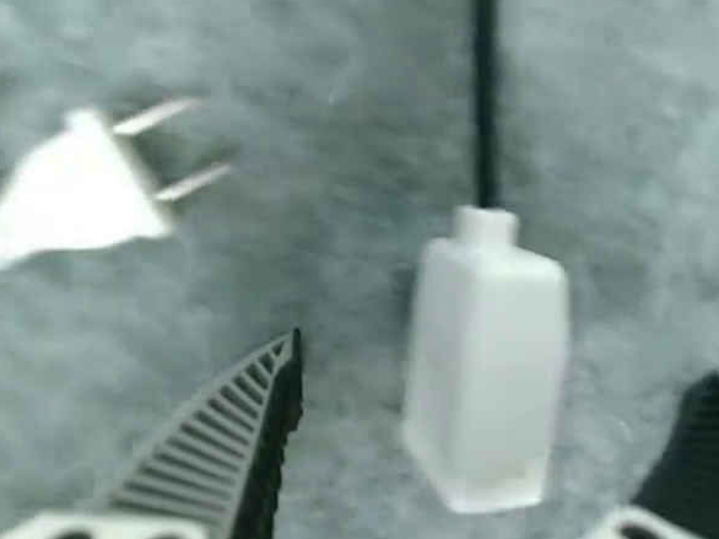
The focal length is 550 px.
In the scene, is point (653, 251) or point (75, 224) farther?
point (653, 251)

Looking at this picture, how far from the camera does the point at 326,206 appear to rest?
117 mm

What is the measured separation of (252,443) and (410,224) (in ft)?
0.188

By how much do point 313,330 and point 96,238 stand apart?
47mm

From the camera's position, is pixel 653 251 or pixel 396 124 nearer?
pixel 396 124

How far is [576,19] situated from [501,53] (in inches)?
0.76

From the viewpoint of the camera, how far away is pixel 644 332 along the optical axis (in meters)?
0.142

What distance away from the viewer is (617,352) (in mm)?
141

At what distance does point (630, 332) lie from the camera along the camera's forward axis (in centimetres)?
14.1

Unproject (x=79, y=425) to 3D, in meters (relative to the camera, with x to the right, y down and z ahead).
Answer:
(-0.057, 0.032, 0.114)

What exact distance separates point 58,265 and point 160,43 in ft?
0.151

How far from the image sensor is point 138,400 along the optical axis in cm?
11.5

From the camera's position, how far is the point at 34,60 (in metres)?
0.099

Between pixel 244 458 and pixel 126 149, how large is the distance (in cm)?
6.1

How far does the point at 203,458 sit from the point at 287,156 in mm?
59

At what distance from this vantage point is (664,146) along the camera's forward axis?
13.3 cm

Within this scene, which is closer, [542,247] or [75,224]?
[75,224]

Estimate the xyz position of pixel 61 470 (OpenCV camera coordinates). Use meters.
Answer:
(-0.061, 0.041, 0.115)

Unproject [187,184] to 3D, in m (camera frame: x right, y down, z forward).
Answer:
(-0.034, -0.017, 0.109)

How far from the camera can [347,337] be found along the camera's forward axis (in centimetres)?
12.4

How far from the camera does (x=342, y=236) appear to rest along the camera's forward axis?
0.389 feet
